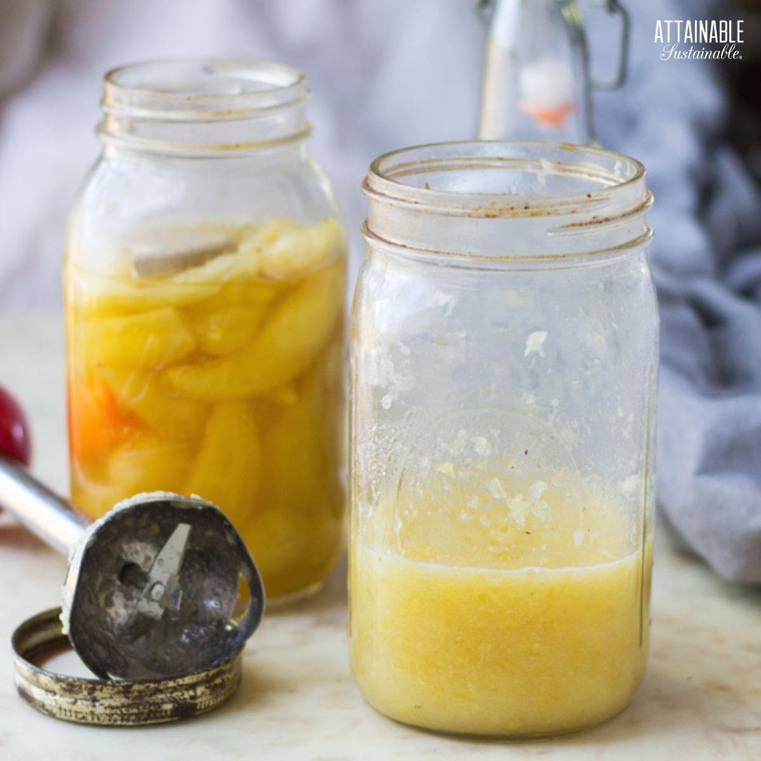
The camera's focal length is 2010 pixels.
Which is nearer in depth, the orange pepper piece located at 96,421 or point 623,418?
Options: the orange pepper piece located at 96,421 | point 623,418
point 623,418
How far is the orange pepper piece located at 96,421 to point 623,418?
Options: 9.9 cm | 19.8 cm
19.8 cm
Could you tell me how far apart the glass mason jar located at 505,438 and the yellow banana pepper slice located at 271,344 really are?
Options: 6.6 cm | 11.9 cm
11.9 cm
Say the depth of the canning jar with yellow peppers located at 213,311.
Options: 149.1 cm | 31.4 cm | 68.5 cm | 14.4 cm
68.5 cm
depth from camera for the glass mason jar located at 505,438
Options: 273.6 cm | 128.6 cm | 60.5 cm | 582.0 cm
60.5 cm
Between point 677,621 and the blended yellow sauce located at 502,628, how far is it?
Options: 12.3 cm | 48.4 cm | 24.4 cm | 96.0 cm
12.3 cm
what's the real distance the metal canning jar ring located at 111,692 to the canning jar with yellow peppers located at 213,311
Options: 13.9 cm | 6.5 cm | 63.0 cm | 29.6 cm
13.9 cm
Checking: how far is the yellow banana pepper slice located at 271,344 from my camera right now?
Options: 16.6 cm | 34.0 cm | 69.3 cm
69.3 cm
